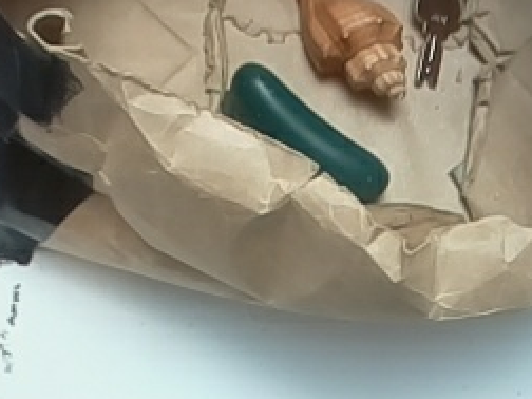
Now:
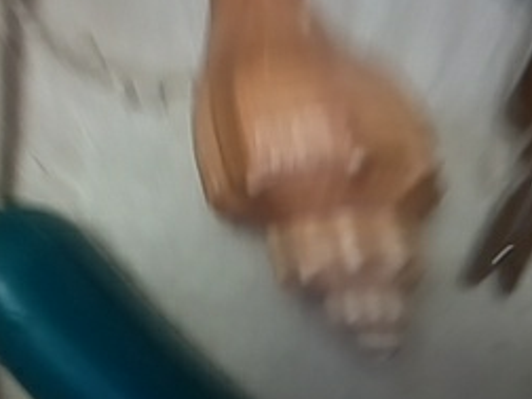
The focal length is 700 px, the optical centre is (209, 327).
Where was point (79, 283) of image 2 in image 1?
[284, 88]
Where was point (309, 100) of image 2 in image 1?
[356, 8]
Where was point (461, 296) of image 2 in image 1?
[417, 90]
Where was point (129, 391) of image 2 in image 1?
[311, 125]
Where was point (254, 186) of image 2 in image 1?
[346, 35]
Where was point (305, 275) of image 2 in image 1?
[367, 68]
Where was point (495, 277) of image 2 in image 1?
[427, 80]
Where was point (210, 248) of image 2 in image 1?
[315, 90]
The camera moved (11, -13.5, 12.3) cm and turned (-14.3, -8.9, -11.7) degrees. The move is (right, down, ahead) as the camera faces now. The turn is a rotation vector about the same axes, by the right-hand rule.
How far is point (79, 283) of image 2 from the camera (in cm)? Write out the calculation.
In image 1: (284, 88)
Lens distortion: small
Corrected for the turn = (284, 88) rotated by (14.3, 8.9, 11.7) degrees = (490, -106)
Disparity in x = 490 - 79 = 411 px
Pixels from centre = 490 - 209 = 281 px
Depth = (focal length * move right - pixels from centre * move ahead) / disparity = (700 * 11 - 281 * 12.3) / 411 = (7700 - 3456.3) / 411 = 4243.7 / 411 = 10.3 cm
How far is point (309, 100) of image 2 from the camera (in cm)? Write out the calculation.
In image 1: (356, 8)
Lens distortion: too large to triangulate
Depth by eye: about 9.0 cm
